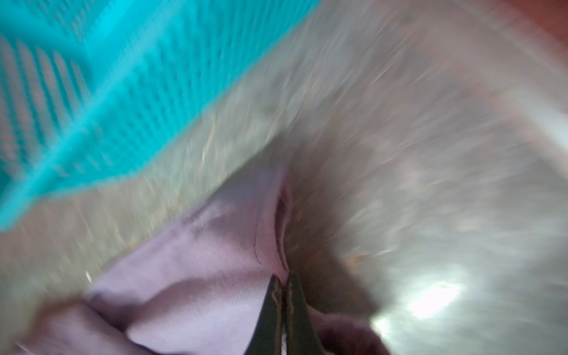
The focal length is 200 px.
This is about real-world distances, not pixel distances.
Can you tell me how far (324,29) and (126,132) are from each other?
0.599 ft

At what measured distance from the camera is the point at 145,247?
23.5 centimetres

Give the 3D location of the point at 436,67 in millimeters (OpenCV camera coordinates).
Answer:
(115, -73, 148)

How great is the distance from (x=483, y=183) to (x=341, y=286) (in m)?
0.12

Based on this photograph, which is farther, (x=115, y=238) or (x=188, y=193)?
(x=115, y=238)

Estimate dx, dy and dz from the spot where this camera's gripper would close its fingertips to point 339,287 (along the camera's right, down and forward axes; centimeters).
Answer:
(4.9, 3.9, 7.0)

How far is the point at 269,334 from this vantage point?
0.06 meters

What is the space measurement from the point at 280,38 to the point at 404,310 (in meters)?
0.23

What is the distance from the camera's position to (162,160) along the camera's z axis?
23.6cm

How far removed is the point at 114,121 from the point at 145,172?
128mm

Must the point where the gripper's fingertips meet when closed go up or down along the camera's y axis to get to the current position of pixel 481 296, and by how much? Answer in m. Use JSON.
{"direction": "down", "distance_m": 0.027}

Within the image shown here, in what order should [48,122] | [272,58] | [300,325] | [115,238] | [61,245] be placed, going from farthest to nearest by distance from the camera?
[61,245]
[115,238]
[48,122]
[272,58]
[300,325]

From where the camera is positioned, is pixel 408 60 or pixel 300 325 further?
pixel 408 60

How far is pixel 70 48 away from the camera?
268mm

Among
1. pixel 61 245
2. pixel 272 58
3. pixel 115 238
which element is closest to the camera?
pixel 272 58

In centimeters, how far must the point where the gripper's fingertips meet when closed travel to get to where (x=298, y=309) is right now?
2.5

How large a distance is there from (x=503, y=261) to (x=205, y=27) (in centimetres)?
23.2

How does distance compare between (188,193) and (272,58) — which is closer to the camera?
(272,58)

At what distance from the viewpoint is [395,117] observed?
0.509ft

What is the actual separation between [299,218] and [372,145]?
8.3 centimetres

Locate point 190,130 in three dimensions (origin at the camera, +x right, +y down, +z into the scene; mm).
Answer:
(-101, -43, 223)

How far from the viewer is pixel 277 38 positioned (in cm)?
18.0

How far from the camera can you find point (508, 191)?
0.13 meters

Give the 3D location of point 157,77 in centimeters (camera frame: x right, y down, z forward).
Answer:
(-7.6, -5.5, 12.4)

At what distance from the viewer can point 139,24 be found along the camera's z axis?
253 millimetres

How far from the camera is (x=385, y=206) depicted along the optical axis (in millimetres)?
155

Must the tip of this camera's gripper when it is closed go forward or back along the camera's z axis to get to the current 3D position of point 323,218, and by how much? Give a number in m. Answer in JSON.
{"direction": "forward", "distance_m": 0.077}
